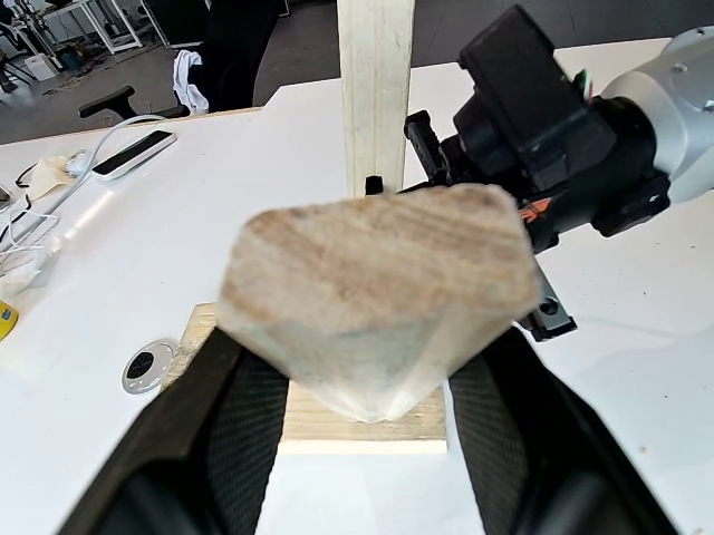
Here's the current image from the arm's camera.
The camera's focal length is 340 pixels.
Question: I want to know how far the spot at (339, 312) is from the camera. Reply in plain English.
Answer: The spot at (339, 312) has a depth from the camera of 55 millimeters.

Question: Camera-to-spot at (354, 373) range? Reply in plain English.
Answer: The z-distance from the camera to the spot at (354, 373) is 69 millimeters.

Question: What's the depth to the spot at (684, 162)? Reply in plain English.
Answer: The z-distance from the camera to the spot at (684, 162) is 133 millimeters.

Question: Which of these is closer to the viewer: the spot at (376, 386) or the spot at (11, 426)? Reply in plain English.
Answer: In the depth comparison of the spot at (376, 386) and the spot at (11, 426), the closer one is the spot at (376, 386).

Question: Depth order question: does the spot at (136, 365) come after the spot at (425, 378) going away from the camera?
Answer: Yes

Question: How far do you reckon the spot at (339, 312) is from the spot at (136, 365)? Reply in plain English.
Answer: Measured in 3D, the distance from the spot at (339, 312) to the spot at (136, 365) is 312 millimeters.

